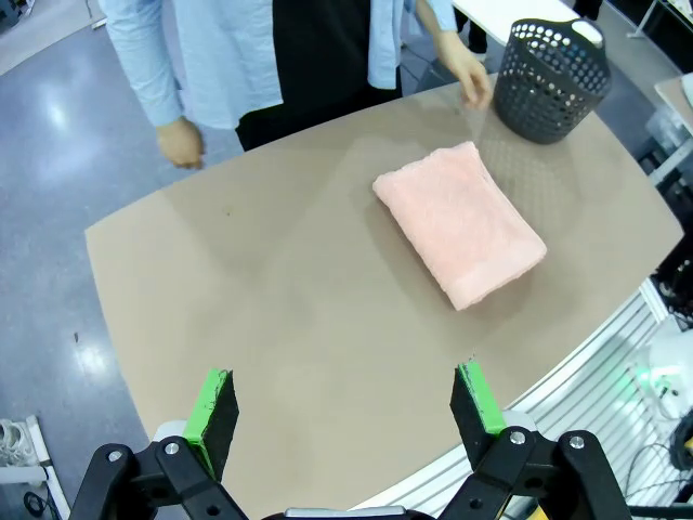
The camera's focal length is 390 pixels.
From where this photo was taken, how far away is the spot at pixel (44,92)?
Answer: 182.9 centimeters
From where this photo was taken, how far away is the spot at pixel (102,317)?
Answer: 138.2 centimeters
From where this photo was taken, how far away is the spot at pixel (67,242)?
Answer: 148.4 centimeters
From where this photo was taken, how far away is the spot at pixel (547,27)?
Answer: 67.6 centimeters
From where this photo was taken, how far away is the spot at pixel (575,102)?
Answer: 61.1 centimeters
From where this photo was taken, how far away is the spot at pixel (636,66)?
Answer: 270.1 centimeters
